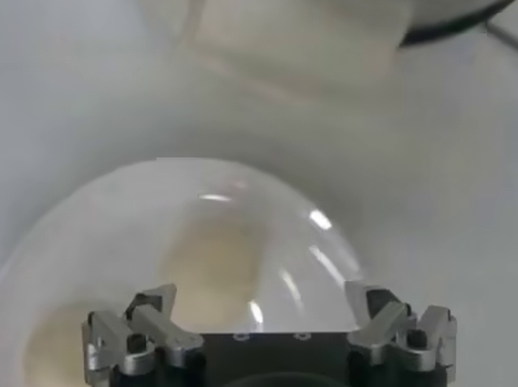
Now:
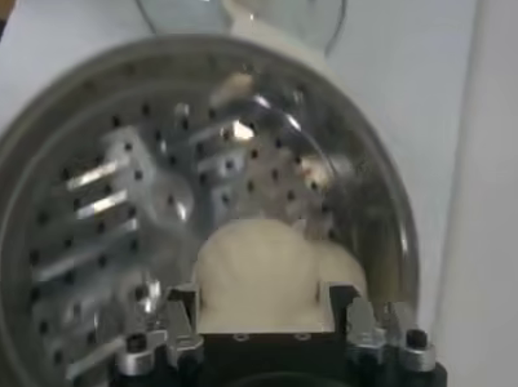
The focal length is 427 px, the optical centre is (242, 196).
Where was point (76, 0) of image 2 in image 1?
out of view
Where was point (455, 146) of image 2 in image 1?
out of view
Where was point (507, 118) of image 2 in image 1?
out of view
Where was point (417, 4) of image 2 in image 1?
out of view
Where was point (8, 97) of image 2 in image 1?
out of view
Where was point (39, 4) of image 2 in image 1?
out of view
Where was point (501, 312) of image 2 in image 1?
out of view
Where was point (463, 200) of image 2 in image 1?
out of view
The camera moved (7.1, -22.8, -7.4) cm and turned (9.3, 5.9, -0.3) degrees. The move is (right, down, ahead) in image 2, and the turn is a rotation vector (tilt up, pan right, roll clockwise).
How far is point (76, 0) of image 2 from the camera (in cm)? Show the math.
In image 1: out of view, so can't triangulate
Estimated depth ≈ 48.3 cm
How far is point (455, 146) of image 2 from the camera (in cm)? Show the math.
In image 1: out of view, so can't triangulate
Estimated depth ≈ 60.6 cm
